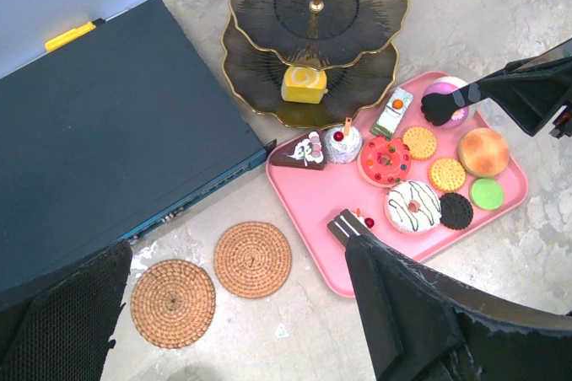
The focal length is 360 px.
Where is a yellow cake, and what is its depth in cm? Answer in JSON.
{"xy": [304, 85], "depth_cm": 48.2}
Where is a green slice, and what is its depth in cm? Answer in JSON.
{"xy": [485, 191], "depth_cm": 47.9}
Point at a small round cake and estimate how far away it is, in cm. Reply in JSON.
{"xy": [343, 144], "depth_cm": 47.2}
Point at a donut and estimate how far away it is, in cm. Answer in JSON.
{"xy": [385, 161], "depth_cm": 47.3}
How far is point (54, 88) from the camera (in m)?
0.495
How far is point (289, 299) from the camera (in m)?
0.457
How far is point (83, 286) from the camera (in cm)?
10.6
